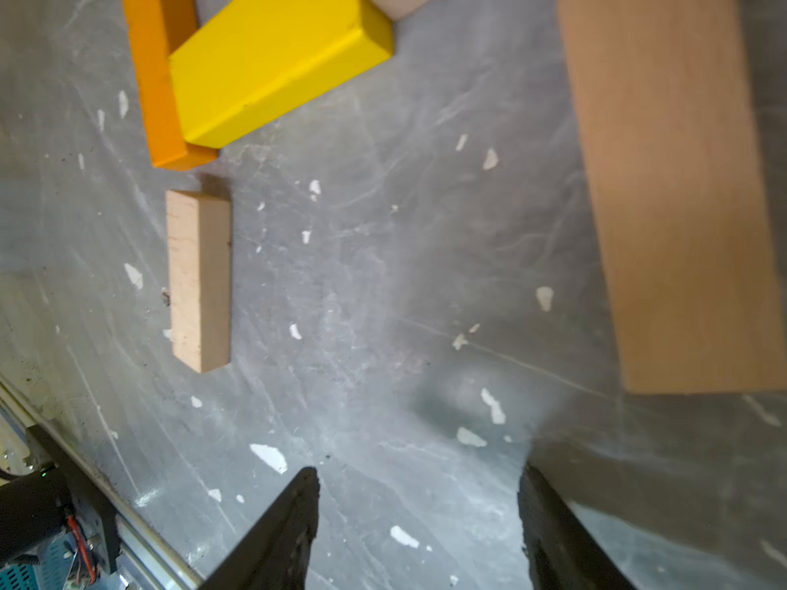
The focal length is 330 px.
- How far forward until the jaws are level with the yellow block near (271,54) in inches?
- 2.4 in
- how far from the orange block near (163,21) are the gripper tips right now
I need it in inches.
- 7.2 in
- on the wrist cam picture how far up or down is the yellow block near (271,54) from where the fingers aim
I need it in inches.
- up 4.1 in
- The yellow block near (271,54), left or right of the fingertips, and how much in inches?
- left 1.8 in
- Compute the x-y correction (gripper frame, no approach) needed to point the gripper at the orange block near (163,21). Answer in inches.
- left 3.8 in, then up 4.7 in
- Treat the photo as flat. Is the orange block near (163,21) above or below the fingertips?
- above
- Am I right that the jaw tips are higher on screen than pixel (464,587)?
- yes
